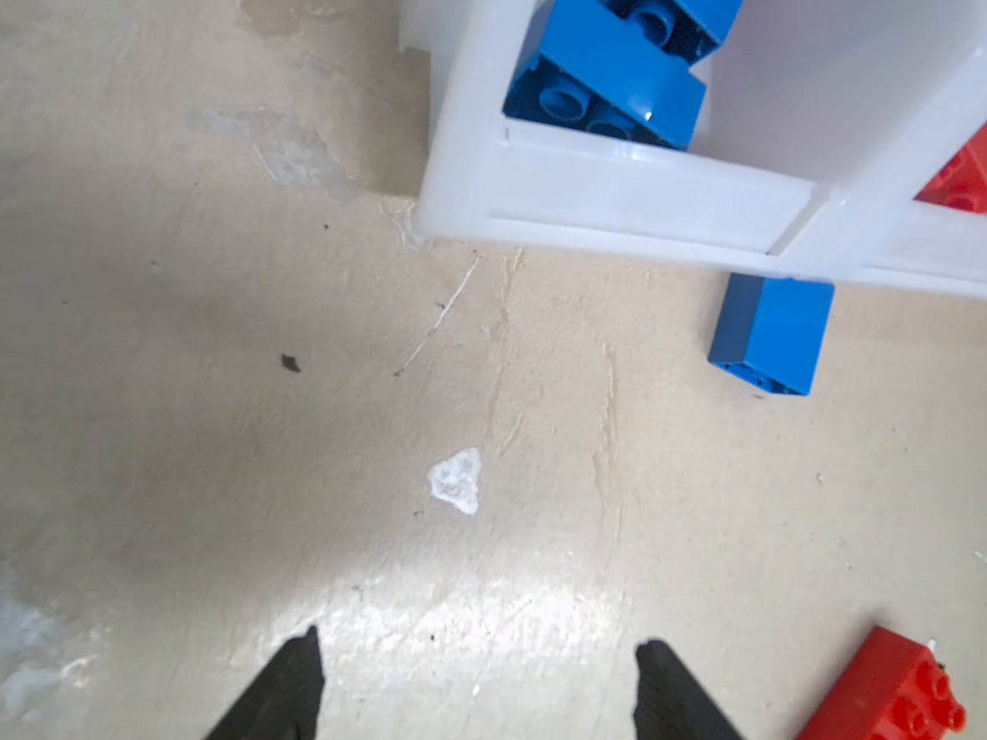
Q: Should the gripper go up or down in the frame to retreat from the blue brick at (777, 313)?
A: down
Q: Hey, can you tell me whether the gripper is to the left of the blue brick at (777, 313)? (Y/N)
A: Y
